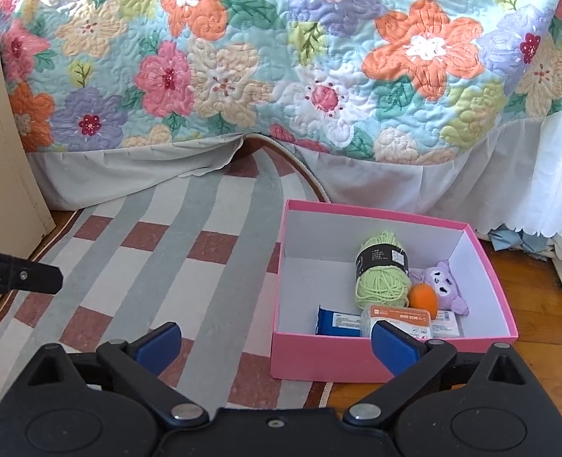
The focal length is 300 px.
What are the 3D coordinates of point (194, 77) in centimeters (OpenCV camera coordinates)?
(-13.7, -24.4, 42.8)

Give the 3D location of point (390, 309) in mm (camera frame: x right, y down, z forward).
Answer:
(132, 94, 335)

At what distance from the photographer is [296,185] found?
51.3cm

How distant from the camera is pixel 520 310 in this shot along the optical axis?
400mm

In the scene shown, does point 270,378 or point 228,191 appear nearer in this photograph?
point 270,378

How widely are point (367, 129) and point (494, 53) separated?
0.220 metres

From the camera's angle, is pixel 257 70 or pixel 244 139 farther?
pixel 244 139

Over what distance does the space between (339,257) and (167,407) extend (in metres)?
0.420

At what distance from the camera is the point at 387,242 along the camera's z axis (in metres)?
0.396

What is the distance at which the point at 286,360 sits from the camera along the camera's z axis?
28.1 centimetres

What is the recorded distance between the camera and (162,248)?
475 mm

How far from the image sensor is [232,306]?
0.396 meters

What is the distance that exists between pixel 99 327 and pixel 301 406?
11.40 inches

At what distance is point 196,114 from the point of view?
49.2 cm

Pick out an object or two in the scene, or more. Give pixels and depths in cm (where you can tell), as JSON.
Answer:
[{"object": "pink box", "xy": [324, 360], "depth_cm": 27.6}, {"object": "blue packet", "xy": [338, 321], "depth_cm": 35.7}, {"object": "wooden floor", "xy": [546, 319]}, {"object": "small purple plush toy", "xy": [447, 285], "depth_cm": 39.0}, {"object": "flowered quilt", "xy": [311, 60], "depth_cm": 38.7}, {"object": "orange ball", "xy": [423, 297], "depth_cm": 34.8}]

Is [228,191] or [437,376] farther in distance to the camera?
[228,191]

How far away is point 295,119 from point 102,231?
40.3cm

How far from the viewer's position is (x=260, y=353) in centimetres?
34.4
